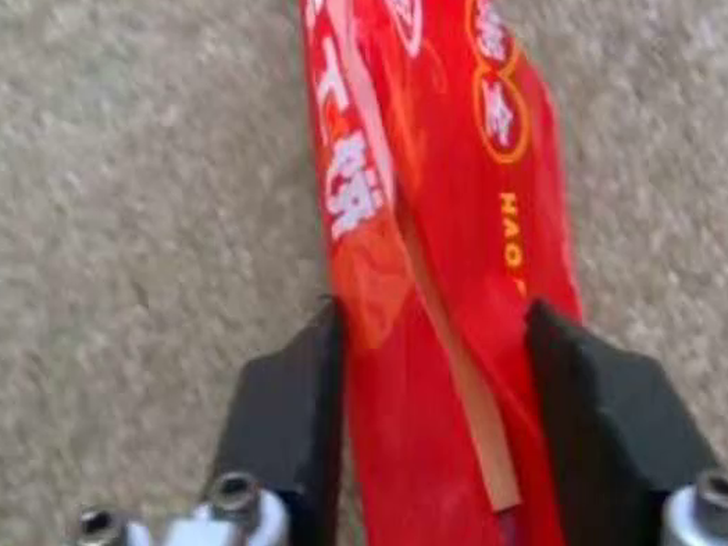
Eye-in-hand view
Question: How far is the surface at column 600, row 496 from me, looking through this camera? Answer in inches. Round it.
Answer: 4in

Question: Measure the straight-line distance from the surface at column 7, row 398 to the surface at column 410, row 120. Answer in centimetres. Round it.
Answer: 9cm

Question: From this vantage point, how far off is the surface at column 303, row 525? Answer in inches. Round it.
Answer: 3in

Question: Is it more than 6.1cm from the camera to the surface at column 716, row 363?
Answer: yes

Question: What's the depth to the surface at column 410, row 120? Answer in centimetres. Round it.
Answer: 13cm

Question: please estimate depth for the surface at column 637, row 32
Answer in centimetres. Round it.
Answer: 17cm

